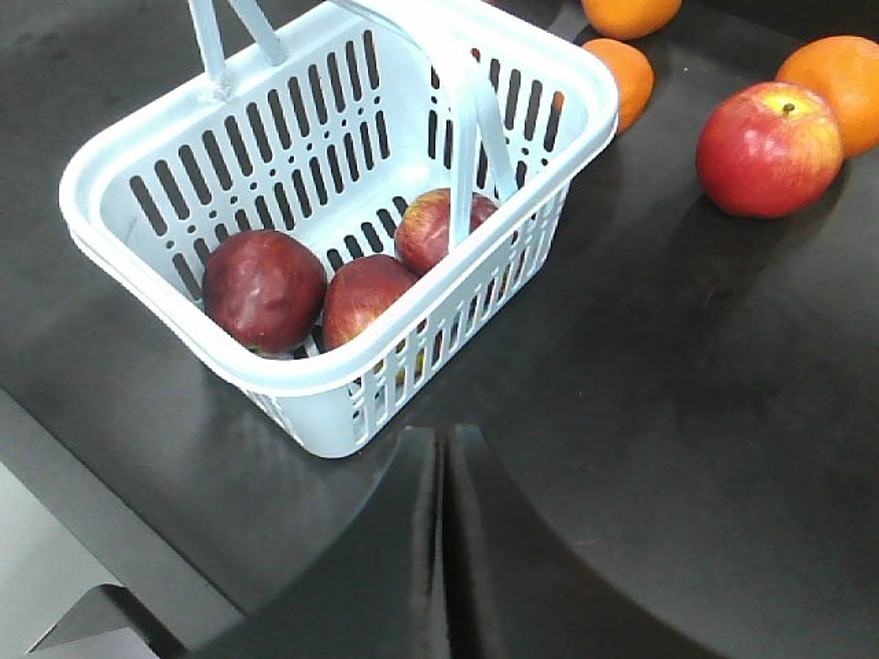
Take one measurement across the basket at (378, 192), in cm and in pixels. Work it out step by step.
Physical size ≈ 22.9 cm
Opposite edges: (196, 38), (507, 301)
Apparent size = √((507 − 196)² + (301 − 38)²) = 407 px
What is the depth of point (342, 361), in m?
0.283
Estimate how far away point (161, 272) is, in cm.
39.7
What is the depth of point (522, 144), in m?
0.459
